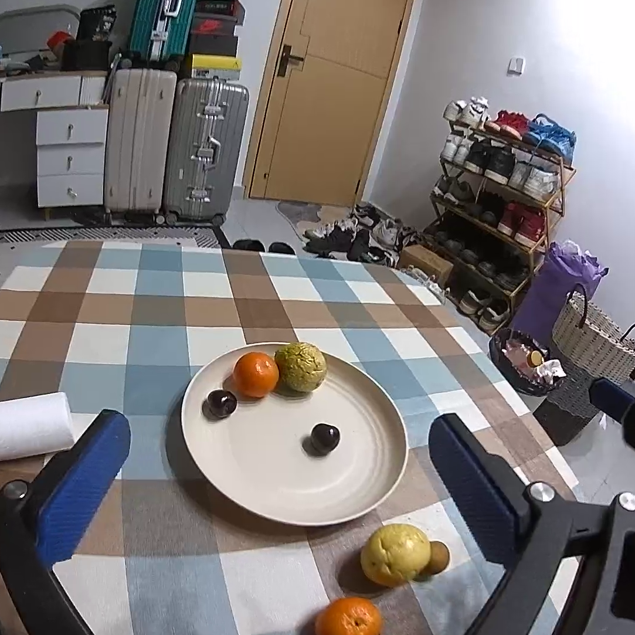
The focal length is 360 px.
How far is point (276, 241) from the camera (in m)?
1.966
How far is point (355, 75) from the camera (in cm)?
208.0
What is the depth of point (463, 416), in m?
0.408
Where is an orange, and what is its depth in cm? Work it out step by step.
Location: (256, 373)
Edge pixels: (255, 351), (255, 399)
Size in pixels = 399 − 351 = 48 px
True size ≈ 4.8 cm
Depth = focal length × true size ÷ size in pixels = 360 × 4.8 ÷ 48 = 36.0 cm
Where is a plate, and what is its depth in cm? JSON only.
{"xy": [374, 505], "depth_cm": 25.9}
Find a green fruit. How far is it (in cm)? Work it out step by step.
Location: (300, 367)
Edge pixels: (299, 341), (302, 395)
Size in pixels = √((302 − 299)² + (395 − 341)²) = 54 px
True size ≈ 5.7 cm
Depth = focal length × true size ÷ size in pixels = 360 × 5.7 ÷ 54 = 38.0 cm
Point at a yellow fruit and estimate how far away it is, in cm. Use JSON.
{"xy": [394, 553], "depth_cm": 20.5}
